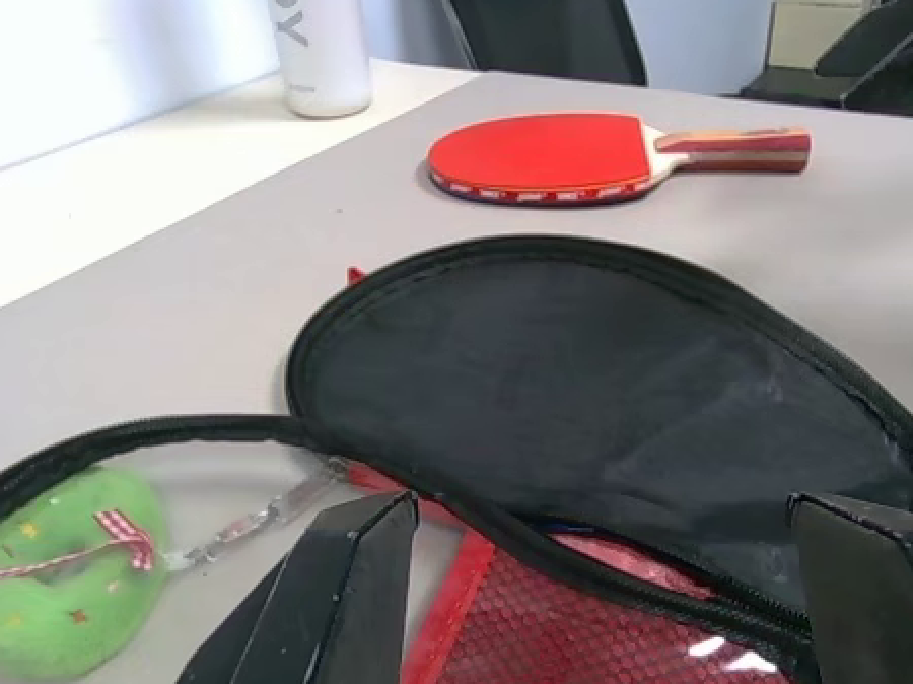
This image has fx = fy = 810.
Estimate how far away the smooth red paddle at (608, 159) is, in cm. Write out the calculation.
Actual span ~ 24.7 cm
Edges: (429, 159), (806, 159)
Span in the image = 806 - 429 = 377 px
Distance = focal length * actual span / span in the image = 810 * 24.7 / 377 = 53.1 cm
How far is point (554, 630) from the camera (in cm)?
22.1
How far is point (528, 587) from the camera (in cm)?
23.1
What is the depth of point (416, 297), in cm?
37.5
